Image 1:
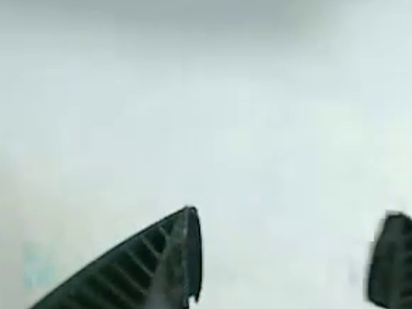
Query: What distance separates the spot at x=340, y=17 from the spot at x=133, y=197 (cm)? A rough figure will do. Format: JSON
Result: {"value_cm": 20}
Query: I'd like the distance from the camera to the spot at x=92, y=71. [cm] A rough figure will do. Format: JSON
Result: {"value_cm": 42}
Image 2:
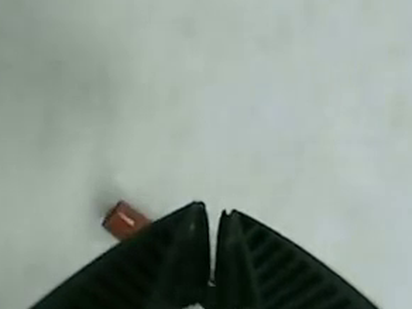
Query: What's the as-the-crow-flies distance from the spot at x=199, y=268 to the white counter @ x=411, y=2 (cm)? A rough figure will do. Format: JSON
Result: {"value_cm": 11}
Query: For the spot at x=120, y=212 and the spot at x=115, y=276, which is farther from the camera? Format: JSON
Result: {"value": "spot at x=120, y=212"}
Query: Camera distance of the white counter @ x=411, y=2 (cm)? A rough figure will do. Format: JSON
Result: {"value_cm": 19}
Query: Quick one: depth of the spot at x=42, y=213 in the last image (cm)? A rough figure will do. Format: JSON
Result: {"value_cm": 18}
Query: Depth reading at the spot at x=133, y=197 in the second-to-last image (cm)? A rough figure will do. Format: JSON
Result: {"value_cm": 37}
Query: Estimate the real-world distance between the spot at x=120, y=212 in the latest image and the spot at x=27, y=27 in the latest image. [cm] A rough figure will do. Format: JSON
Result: {"value_cm": 6}
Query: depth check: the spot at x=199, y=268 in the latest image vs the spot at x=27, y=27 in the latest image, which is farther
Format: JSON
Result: {"value": "spot at x=27, y=27 in the latest image"}
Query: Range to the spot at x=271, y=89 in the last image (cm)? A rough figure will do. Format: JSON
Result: {"value_cm": 18}
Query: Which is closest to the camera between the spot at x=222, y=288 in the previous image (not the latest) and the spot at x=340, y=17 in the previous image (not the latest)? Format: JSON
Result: {"value": "spot at x=222, y=288 in the previous image (not the latest)"}
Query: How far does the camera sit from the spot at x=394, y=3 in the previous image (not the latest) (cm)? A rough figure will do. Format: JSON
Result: {"value_cm": 46}
